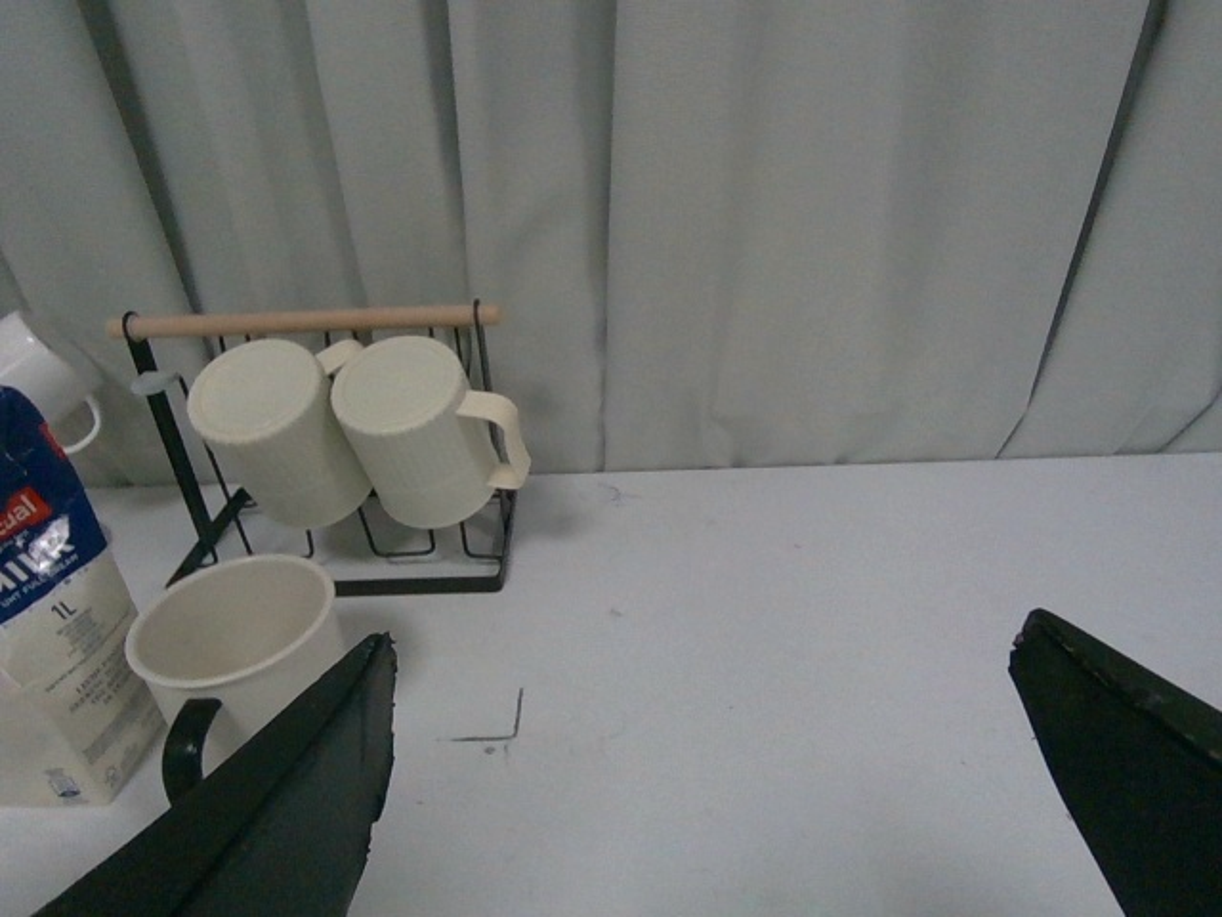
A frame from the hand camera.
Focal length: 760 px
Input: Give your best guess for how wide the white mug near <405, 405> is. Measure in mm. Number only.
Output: 80
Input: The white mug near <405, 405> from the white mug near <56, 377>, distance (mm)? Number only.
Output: 258
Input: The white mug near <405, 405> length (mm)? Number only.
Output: 116
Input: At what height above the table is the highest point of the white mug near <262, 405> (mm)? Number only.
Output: 168
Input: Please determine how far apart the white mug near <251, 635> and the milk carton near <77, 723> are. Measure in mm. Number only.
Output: 86
